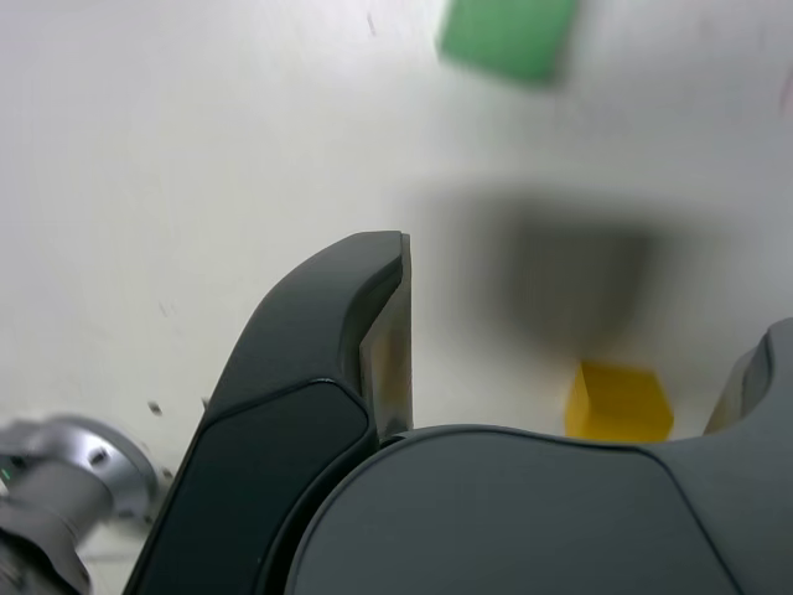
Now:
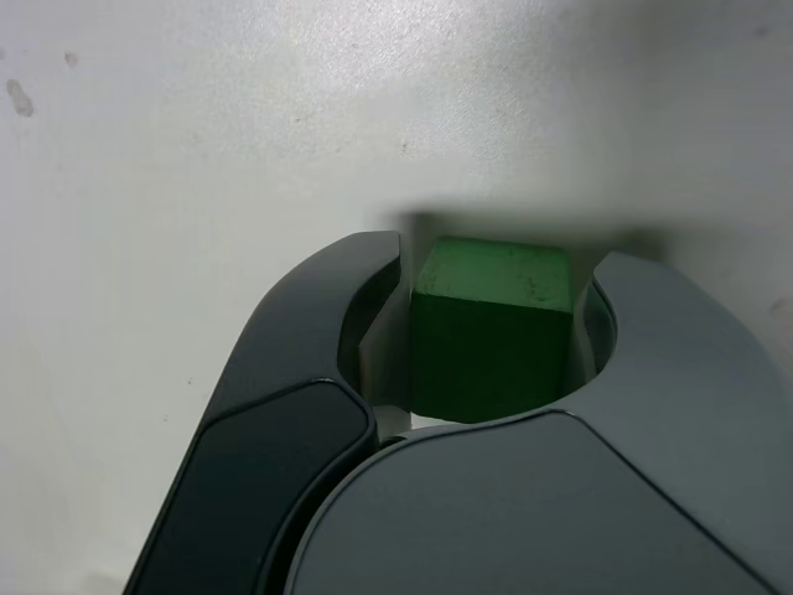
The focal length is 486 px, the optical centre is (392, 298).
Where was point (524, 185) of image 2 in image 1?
out of view
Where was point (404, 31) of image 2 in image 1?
out of view
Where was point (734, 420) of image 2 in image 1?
out of view
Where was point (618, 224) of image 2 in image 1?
out of view
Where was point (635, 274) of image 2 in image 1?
out of view
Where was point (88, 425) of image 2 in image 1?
[66, 143]
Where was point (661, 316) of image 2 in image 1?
out of view
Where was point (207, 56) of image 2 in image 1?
out of view
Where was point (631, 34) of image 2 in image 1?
out of view
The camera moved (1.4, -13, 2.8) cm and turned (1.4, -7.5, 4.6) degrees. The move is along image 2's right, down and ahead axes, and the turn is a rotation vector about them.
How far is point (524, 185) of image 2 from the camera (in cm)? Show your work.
In image 1: out of view, so can't triangulate
Estimated depth ≈ 13.5 cm
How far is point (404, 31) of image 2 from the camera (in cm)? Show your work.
In image 1: out of view, so can't triangulate
Estimated depth ≈ 12.4 cm
